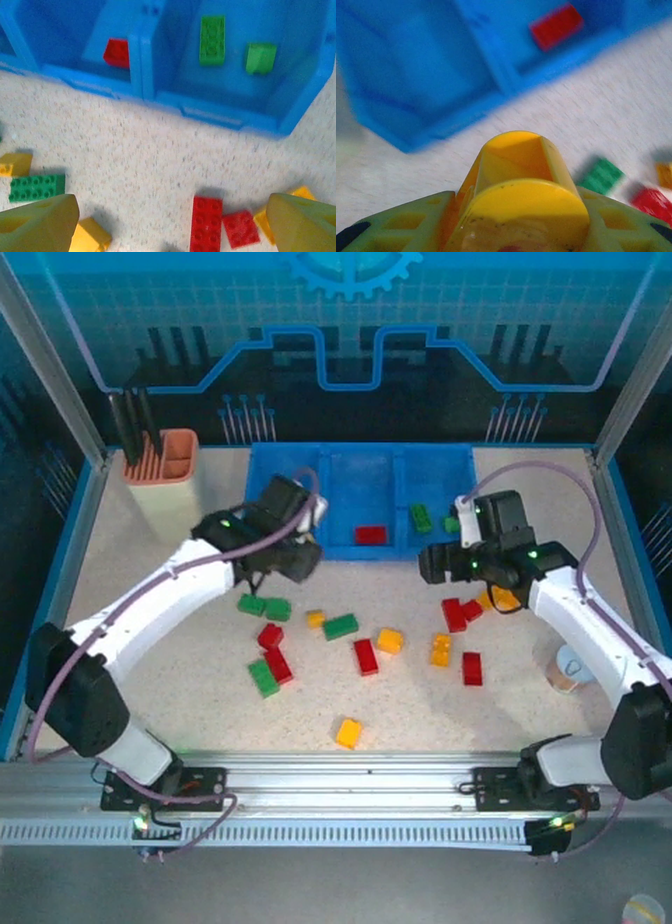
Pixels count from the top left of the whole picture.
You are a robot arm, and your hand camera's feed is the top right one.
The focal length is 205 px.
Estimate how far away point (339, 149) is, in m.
0.28
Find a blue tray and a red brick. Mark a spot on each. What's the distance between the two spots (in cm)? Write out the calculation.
Blue tray: at (441, 123), depth ≈ 24.7 cm
Red brick: at (556, 25), depth ≈ 27.4 cm
Difference across the image ≈ 19.8 cm
Depth difference = 27.4 − 24.7 = 2.7 cm
Total distance = √(difference across the image² + depth difference²) = √(19.8² + 2.7²) = 20.0 cm
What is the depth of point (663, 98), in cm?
26.5
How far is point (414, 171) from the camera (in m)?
0.30
